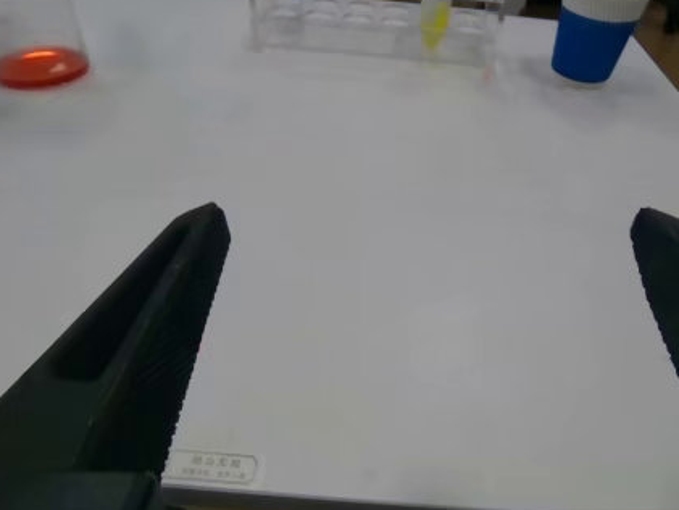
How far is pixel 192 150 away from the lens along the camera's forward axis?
1.281 feet

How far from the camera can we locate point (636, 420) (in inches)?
9.39

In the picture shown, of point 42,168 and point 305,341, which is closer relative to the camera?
point 305,341

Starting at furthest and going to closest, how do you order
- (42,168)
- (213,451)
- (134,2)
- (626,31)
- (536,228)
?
(134,2), (626,31), (42,168), (536,228), (213,451)

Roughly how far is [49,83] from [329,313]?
0.334m

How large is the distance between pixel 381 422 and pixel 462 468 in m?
0.041

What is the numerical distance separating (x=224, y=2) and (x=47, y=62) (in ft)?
0.771

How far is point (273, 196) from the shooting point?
0.355m

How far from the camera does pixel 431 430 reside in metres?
0.236

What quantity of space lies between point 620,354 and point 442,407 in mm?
105

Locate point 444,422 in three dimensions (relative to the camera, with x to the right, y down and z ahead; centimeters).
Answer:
(4.9, 7.7, 23.9)

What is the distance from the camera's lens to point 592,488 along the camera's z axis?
0.216 meters

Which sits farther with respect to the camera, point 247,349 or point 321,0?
point 321,0

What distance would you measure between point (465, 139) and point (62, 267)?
0.293m

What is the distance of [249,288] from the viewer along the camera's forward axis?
0.974 feet

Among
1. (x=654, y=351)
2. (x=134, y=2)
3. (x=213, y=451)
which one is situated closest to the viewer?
(x=213, y=451)

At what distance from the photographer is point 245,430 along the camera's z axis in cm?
23.7

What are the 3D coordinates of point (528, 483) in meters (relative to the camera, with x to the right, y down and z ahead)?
(0.081, 0.098, 0.218)

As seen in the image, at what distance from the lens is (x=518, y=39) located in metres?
0.563

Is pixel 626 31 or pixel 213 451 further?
pixel 626 31

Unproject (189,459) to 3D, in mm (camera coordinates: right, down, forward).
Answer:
(-62, 85, 227)

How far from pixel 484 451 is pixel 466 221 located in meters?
0.157

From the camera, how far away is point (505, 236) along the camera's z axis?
0.331m
